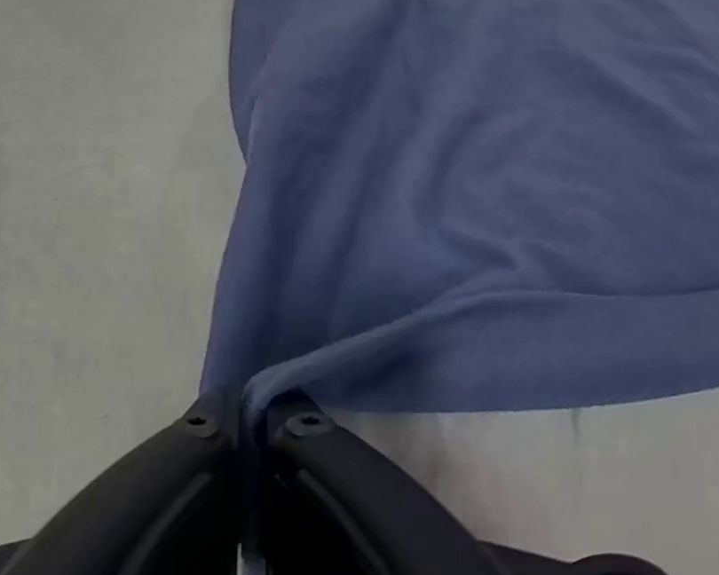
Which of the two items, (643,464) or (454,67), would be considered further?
(454,67)

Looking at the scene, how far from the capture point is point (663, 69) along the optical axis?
0.230m

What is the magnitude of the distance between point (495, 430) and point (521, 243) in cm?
6.1

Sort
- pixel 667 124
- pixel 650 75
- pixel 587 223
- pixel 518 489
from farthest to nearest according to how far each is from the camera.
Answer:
pixel 650 75 → pixel 667 124 → pixel 587 223 → pixel 518 489

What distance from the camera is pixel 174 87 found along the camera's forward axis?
0.758ft

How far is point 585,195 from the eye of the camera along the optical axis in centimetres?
18.3

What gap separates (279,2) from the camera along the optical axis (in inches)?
10.62

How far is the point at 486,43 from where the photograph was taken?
0.764 feet

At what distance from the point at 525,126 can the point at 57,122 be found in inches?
8.92

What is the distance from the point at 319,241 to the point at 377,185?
0.108ft

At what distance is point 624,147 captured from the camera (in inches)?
7.73

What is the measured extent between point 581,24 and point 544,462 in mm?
232

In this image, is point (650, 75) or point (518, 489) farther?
point (650, 75)

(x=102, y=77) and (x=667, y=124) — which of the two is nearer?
(x=667, y=124)

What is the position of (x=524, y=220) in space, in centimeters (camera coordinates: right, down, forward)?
(5.9, -2.1, 17.5)

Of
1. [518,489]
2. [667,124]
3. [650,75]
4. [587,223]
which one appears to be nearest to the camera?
[518,489]

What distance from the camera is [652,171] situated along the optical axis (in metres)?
0.190

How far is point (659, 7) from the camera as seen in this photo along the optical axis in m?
0.268

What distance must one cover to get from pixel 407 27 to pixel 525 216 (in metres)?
0.131

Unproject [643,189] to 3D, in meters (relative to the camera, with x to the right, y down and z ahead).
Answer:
(0.116, -0.032, 0.185)

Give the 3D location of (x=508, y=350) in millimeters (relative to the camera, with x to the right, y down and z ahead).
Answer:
(43, 19, 145)

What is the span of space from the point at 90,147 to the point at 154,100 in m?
0.042

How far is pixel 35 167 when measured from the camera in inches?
7.79
